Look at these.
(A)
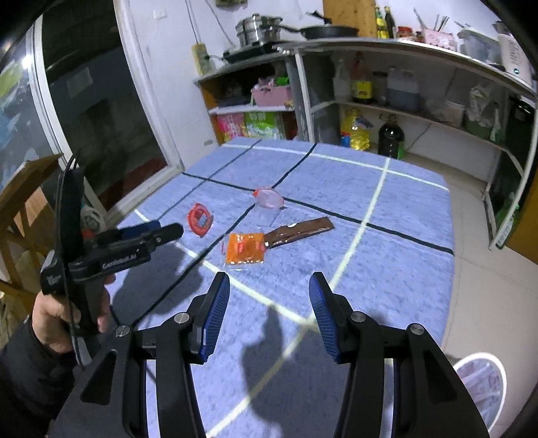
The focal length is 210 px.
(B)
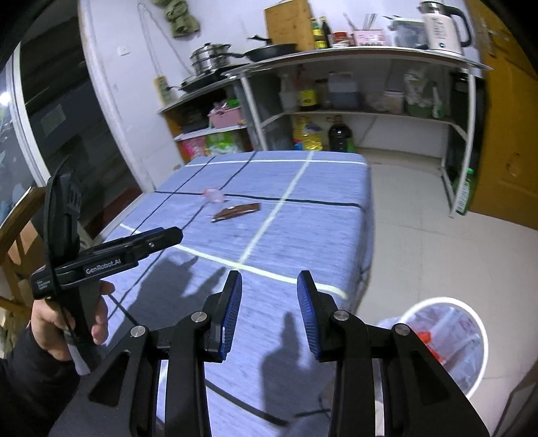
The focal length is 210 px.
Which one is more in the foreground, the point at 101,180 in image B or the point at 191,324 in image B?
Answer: The point at 191,324 in image B
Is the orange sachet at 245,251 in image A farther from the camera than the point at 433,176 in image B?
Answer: No
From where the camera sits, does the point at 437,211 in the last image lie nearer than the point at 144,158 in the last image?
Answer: Yes
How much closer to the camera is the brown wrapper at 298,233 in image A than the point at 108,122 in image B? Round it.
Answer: 70 cm
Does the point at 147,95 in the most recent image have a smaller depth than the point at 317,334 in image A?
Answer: No
